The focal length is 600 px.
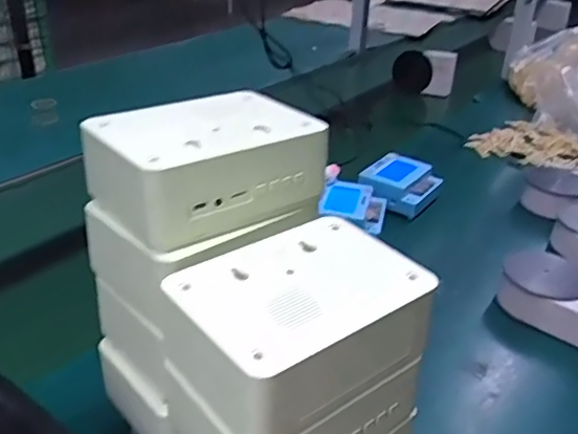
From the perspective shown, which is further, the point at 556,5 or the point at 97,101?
the point at 556,5

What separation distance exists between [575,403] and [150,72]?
3.573ft

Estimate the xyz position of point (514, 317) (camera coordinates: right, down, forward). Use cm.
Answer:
(26.3, 11.6, 67.8)

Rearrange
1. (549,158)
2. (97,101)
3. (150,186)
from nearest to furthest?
1. (150,186)
2. (549,158)
3. (97,101)

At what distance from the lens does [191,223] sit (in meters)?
0.363

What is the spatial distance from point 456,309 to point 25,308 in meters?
0.492

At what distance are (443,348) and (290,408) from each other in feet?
1.099

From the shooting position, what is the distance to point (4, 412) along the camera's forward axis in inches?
14.27

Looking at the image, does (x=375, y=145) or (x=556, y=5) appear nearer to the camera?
(x=375, y=145)

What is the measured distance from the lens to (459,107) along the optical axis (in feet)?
4.593

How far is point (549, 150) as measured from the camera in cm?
109.7

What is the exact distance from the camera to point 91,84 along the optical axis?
128.8cm

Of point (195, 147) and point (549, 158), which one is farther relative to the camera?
point (549, 158)

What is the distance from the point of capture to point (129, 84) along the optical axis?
1.321 metres

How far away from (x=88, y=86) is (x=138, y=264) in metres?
1.019

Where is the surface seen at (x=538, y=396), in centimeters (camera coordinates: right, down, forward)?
(25.2, 18.1, 58.5)

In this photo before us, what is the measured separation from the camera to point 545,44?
1.403 metres

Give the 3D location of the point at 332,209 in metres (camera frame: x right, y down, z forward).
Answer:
(0.058, -0.010, 0.797)

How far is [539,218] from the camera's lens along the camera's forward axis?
85.6 cm

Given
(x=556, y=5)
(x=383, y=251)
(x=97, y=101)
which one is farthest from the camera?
(x=556, y=5)

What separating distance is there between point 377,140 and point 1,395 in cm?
89.5

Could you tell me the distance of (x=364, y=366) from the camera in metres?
0.344

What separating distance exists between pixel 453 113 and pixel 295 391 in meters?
1.163
